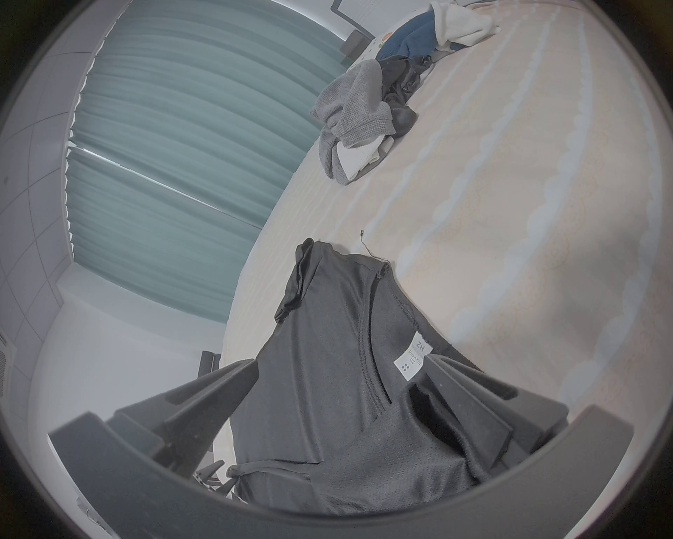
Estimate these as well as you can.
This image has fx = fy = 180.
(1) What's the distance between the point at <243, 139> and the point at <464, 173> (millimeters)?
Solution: roughly 1542 mm
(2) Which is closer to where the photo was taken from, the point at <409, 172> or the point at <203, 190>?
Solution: the point at <409, 172>
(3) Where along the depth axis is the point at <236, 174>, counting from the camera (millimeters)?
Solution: roughly 1240 mm
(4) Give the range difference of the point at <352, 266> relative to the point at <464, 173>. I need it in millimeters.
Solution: roughly 72 mm
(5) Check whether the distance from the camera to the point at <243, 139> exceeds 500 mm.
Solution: yes
